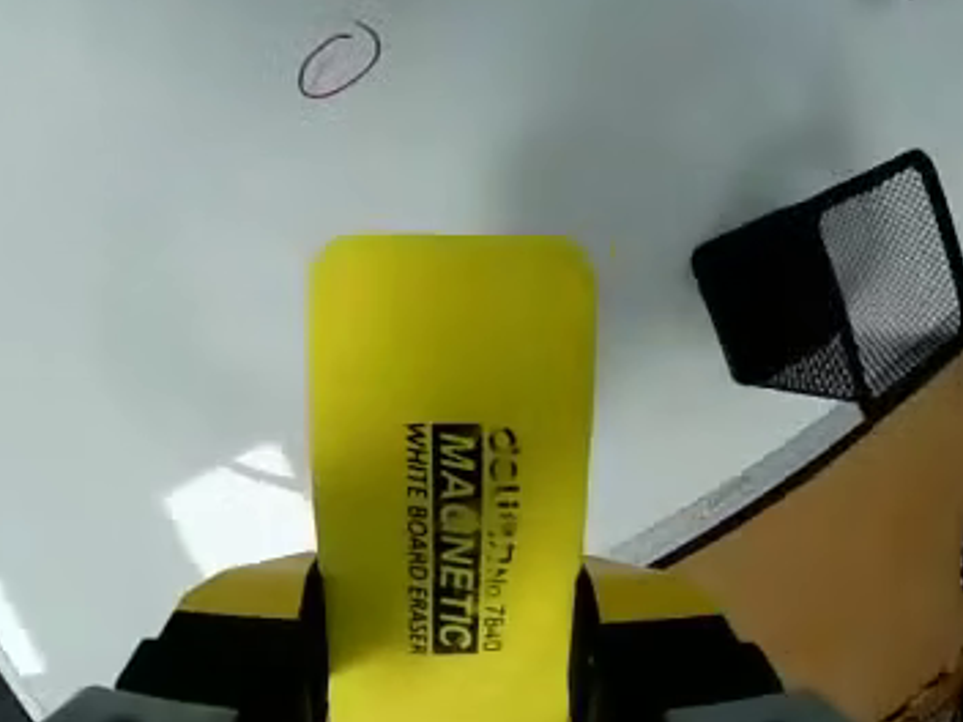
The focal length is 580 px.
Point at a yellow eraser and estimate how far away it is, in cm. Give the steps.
Position in the image: (450, 343)
Endpoints: (315, 500), (584, 500)
Size in the image = 584 - 315 = 269 px
Real size ≈ 4.6 cm
Depth = focal length * real size / size in the image = 580 * 4.6 / 269 = 9.9 cm
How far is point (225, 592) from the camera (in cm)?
8.7
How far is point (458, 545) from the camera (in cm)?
9.3
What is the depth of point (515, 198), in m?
0.249
